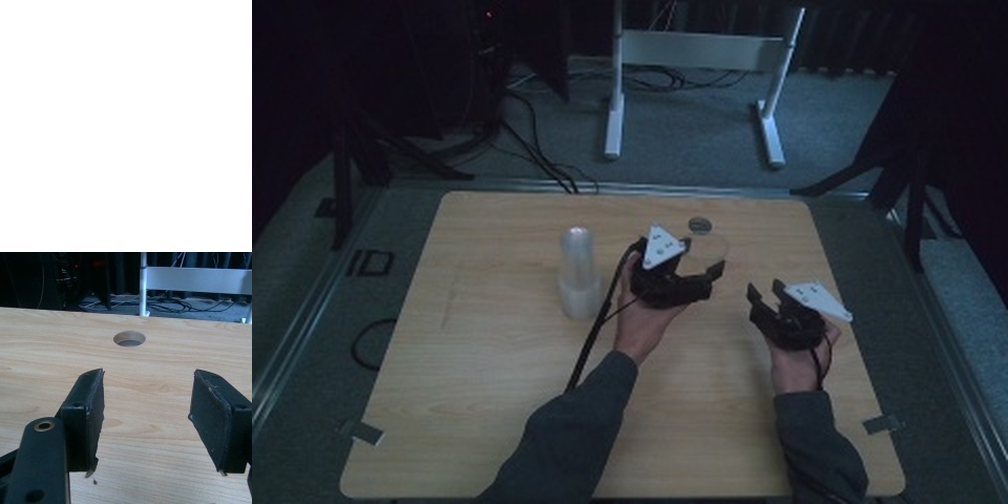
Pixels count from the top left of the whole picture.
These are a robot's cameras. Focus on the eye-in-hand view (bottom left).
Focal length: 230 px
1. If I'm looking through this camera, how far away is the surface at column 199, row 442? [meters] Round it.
Approximately 0.21 m
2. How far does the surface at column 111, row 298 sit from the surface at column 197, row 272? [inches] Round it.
Approximately 34 in
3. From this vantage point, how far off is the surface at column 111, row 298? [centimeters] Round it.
Approximately 209 cm
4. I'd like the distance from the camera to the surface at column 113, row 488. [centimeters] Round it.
Approximately 18 cm
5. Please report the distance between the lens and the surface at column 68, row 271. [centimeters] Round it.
Approximately 177 cm
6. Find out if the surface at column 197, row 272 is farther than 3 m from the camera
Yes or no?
No
